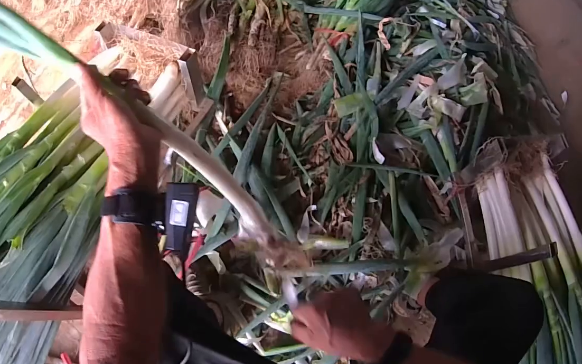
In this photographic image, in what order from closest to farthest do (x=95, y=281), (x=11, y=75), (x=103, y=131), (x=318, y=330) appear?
1. (x=95, y=281)
2. (x=103, y=131)
3. (x=318, y=330)
4. (x=11, y=75)

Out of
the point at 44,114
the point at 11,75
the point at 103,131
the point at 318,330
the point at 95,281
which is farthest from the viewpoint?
the point at 11,75

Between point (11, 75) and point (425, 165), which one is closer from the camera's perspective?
point (425, 165)

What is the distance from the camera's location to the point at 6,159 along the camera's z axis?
18.51 inches

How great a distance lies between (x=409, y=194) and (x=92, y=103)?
776 millimetres

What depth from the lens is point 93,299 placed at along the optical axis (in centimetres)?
25.7

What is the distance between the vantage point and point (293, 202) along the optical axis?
877 mm

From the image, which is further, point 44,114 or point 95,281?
point 44,114

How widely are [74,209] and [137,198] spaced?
0.308 meters

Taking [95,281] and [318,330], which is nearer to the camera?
[95,281]

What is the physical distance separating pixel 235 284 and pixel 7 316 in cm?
54.4

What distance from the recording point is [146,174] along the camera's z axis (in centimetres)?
31.2

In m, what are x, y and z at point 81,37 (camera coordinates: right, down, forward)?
(-0.872, -0.639, 1.078)

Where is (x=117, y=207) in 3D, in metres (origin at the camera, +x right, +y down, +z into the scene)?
(-0.169, 0.025, 0.285)

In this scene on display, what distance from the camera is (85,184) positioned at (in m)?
0.508

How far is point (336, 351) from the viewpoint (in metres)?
0.363

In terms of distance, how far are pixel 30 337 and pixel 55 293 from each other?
0.425ft

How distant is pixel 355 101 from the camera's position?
90.0cm

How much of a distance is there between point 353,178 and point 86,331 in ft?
2.341

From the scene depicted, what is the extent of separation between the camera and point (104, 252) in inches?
10.83

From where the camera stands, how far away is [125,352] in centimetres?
24.4

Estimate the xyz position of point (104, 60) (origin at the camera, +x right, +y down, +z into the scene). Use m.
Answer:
(-0.456, -0.314, 0.675)

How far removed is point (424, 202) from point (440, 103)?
0.274 meters
